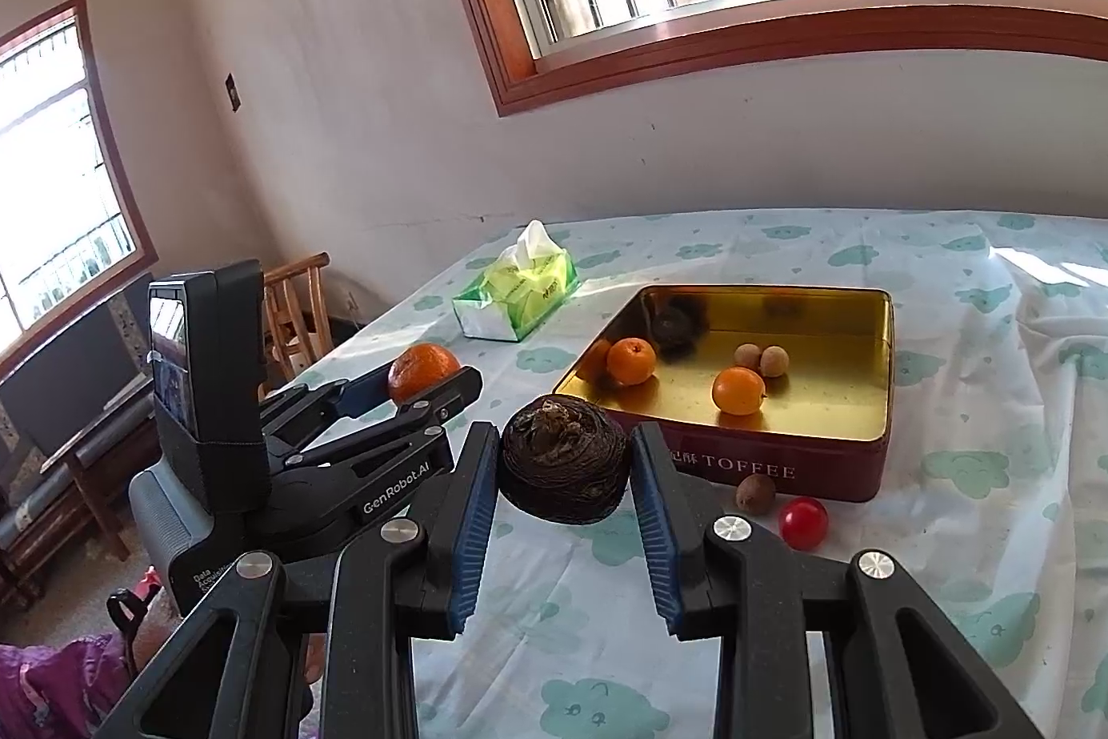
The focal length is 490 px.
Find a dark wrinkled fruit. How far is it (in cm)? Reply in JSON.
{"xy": [566, 471], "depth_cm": 10.9}
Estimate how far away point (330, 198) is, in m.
1.79
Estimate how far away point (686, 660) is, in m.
0.20
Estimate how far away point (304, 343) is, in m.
1.27
